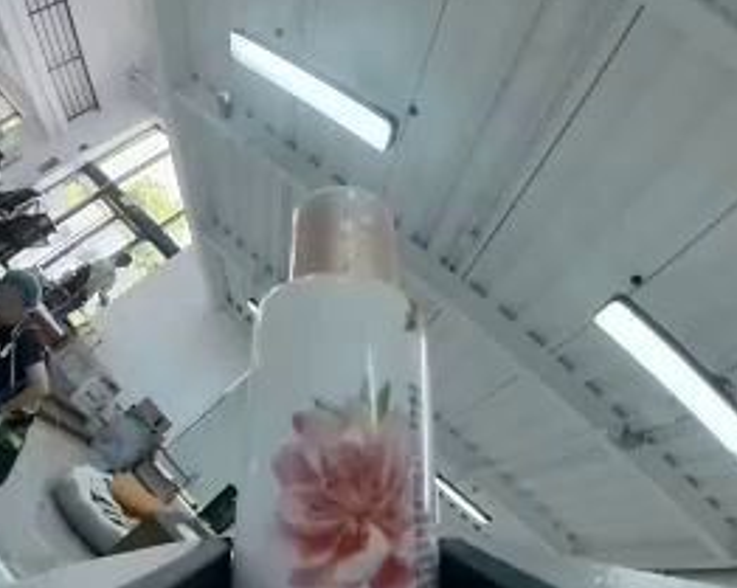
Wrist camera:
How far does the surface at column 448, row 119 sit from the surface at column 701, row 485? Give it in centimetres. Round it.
279 centimetres.
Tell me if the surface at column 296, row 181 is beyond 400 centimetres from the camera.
No.
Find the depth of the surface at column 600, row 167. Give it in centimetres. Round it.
174 centimetres.
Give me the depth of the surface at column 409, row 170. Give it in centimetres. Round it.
250 centimetres.
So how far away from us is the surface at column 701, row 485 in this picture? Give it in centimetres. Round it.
228 centimetres.
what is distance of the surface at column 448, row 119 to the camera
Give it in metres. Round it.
2.11 metres.
